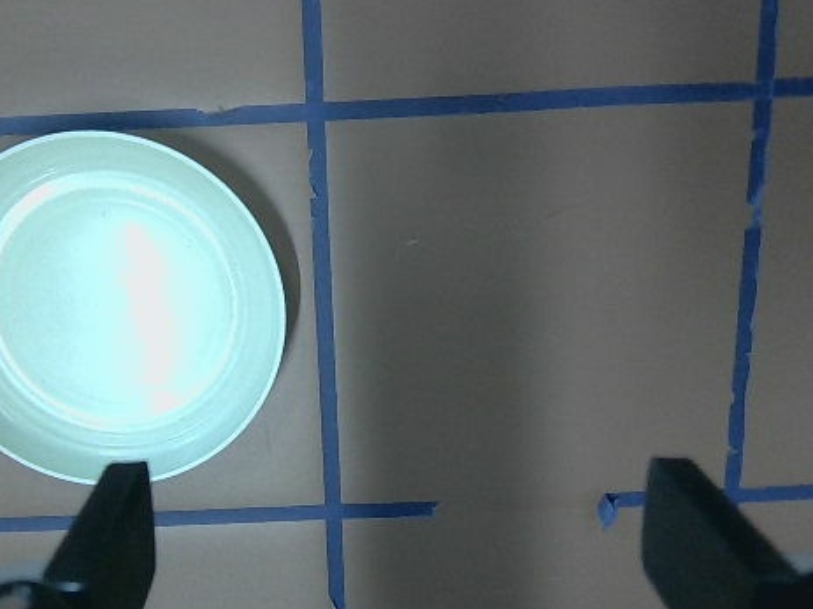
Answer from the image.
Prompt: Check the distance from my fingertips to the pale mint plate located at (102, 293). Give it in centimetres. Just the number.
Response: 33.1

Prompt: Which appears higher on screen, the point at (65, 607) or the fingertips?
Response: the fingertips

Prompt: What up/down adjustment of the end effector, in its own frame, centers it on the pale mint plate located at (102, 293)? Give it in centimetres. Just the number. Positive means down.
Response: 2.7

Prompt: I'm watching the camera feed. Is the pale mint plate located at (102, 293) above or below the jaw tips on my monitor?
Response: above

